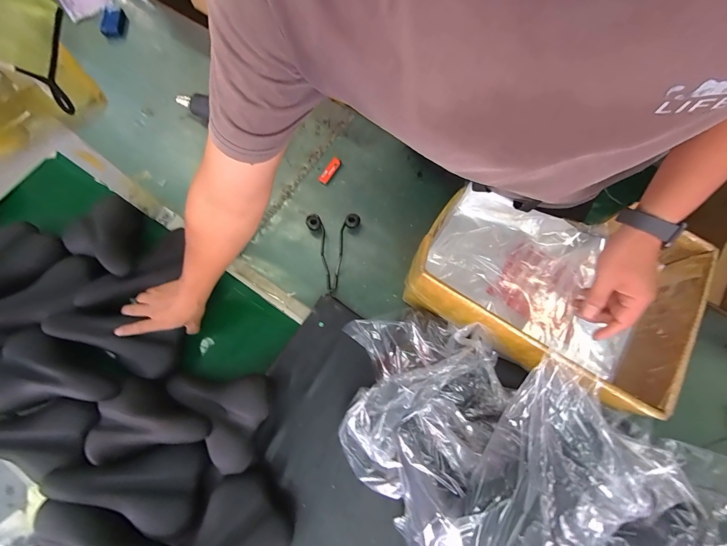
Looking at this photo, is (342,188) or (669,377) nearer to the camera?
(669,377)

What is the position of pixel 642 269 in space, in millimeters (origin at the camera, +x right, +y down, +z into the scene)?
(360, -4, 413)

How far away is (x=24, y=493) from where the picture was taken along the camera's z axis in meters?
0.632

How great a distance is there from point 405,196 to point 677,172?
48.5 cm

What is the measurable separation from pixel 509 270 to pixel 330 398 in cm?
44.4

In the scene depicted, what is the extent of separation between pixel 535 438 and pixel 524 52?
46.5 centimetres

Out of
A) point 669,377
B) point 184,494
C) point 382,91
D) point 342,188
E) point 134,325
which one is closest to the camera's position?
point 382,91

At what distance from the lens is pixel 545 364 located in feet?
1.518

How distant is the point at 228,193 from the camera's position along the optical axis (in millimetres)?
388

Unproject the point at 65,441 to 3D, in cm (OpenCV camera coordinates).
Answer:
(-54.1, 30.5, 58.1)

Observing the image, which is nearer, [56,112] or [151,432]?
[56,112]

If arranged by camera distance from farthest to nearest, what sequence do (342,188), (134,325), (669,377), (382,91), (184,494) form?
1. (342,188)
2. (134,325)
3. (184,494)
4. (669,377)
5. (382,91)

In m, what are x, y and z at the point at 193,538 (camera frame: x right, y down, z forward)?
(-0.283, 0.440, 0.532)

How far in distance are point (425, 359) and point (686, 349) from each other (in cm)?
37.7

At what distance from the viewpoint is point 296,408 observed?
64.1 centimetres

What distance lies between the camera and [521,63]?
220 mm

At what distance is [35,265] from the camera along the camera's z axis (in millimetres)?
719

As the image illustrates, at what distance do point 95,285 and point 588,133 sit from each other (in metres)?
0.846

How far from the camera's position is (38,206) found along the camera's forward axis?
0.759 meters

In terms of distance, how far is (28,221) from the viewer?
754 mm

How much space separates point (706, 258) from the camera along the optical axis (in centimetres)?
51.4

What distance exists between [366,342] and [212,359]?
354 millimetres
